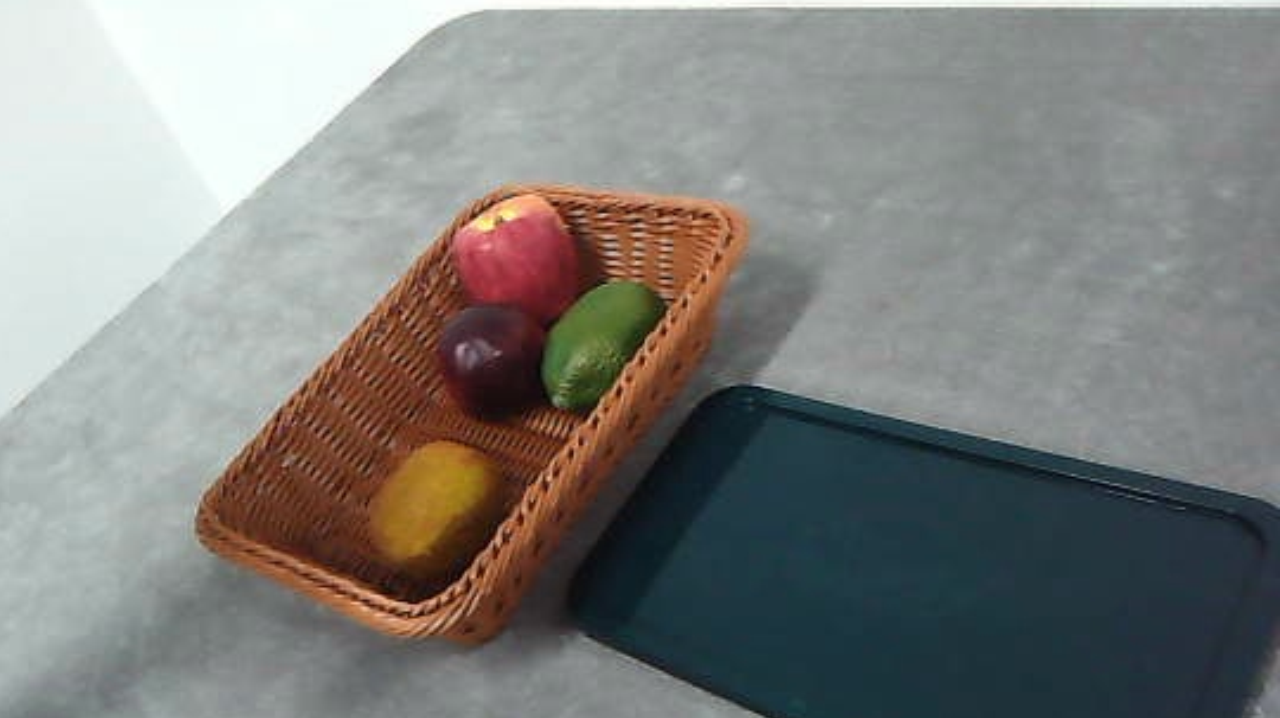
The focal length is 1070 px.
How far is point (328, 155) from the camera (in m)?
0.895
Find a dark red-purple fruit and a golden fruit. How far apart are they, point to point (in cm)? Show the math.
Dark red-purple fruit: at (491, 356), depth: about 54.8 cm
Golden fruit: at (432, 505), depth: about 50.4 cm
Gap in the image plane: about 8.2 cm
Depth gap = 54.8 - 50.4 = 4.4 cm
Total distance = sqrt(gap in the image plane^2 + depth gap^2) = sqrt(8.2^2 + 4.4^2) = 9.3 cm
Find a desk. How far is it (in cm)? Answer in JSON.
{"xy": [996, 167], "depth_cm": 60.1}
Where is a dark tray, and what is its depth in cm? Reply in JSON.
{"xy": [949, 617], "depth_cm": 43.3}
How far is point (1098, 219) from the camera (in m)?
0.550
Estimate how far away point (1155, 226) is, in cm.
53.4
